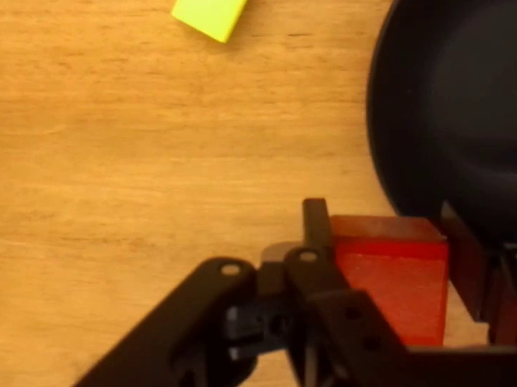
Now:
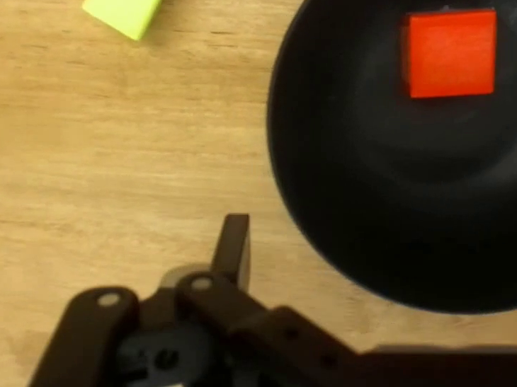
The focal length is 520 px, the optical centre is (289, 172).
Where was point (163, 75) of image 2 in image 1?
[240, 80]
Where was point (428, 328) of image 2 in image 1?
hidden
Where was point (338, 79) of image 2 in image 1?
[416, 72]
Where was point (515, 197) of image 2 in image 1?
out of view
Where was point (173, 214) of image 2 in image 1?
[249, 222]
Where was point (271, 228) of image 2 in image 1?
hidden
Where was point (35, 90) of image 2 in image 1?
[113, 102]
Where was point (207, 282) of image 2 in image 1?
on the gripper
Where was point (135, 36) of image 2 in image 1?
[222, 38]
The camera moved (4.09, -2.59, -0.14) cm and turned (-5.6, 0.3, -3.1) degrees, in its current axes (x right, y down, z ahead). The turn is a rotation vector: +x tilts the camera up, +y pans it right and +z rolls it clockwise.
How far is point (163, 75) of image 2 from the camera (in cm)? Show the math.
In image 1: (240, 80)
Lens distortion: small
Without the rotation = (240, 80) rotated by (5.6, -0.3, 3.1) degrees = (243, 24)
Parallax in x = 243 - 163 = 80 px
Pixels from centre = 243 - 289 = -46 px
Depth = (focal length · move right - pixels from centre · move ahead) / parallax = (520 · 4.09 - (-46) · (-0.14)) / 80 = (2126.8 - 6.44) / 80 = 2120.36 / 80 = 26.5 cm
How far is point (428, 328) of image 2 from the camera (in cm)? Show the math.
In image 1: hidden, so can't triangulate
Depth by eye ≈ 31.4 cm
